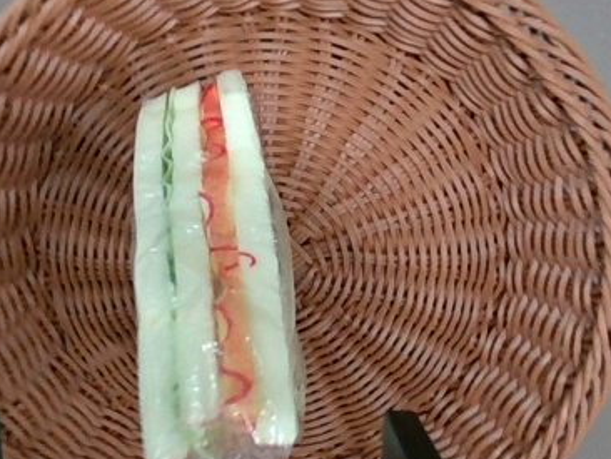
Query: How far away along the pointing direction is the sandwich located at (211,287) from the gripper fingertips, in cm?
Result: I'd say 5.4 cm.
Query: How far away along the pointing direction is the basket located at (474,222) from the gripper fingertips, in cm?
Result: I'd say 13.5 cm.
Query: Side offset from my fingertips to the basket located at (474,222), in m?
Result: It comes to 0.117 m right.
